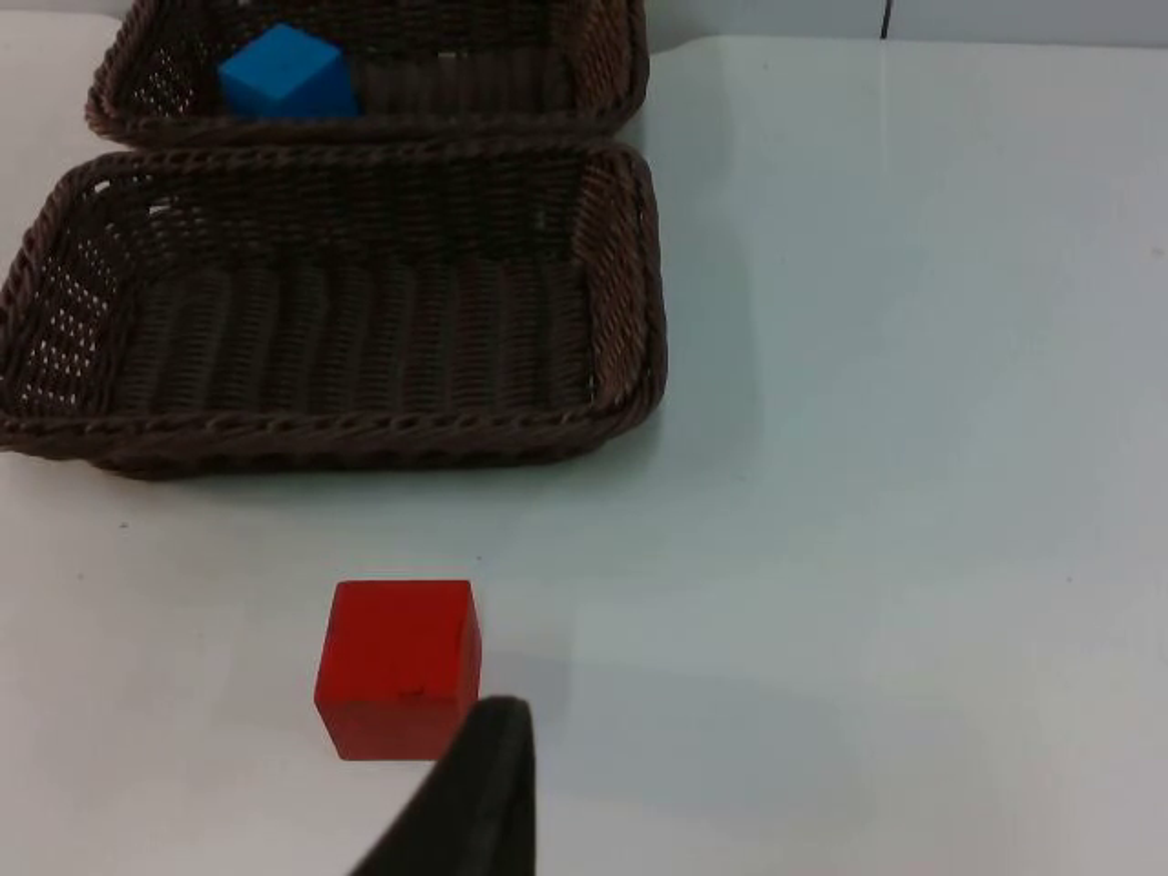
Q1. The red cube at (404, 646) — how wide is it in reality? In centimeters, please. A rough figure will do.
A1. 6 cm

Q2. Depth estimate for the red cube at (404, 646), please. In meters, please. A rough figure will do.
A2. 0.39 m

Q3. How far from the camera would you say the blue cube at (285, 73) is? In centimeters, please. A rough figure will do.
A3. 59 cm

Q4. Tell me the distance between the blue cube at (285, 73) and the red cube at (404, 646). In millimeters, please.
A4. 346 mm

